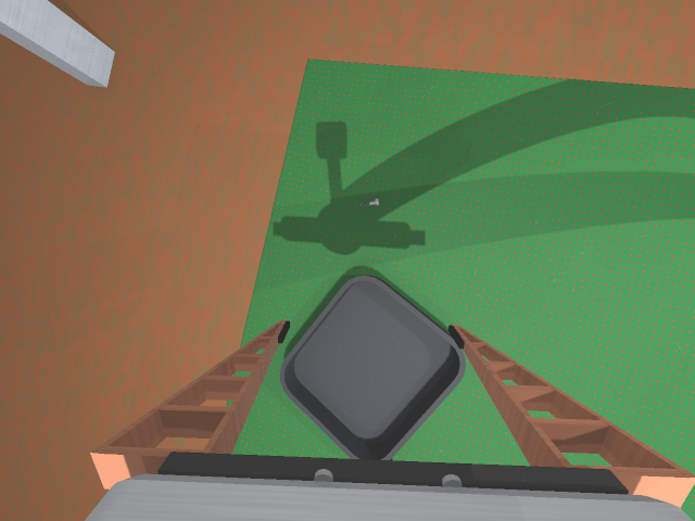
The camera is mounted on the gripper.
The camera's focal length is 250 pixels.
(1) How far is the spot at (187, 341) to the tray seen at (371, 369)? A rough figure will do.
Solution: 113cm.
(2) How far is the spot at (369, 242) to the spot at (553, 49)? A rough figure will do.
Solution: 114cm.
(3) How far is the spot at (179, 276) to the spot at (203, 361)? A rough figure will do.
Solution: 41cm.
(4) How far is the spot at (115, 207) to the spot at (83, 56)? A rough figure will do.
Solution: 70cm.
